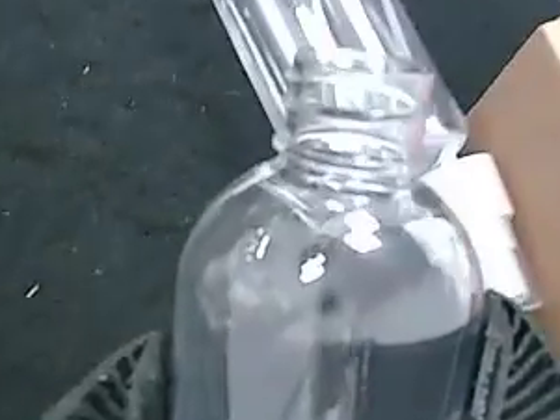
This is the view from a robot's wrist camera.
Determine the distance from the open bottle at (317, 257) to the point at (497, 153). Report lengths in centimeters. Looks like 11.8 centimeters.
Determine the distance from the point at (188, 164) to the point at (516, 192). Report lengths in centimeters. Looks like 8.1 centimeters.
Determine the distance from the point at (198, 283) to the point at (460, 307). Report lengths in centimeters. Looks like 3.6 centimeters.
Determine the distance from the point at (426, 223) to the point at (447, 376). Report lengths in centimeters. Looks like 2.1 centimeters.
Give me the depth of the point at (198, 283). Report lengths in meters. Its depth is about 0.114 meters.
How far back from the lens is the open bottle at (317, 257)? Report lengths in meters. 0.108 meters or so.
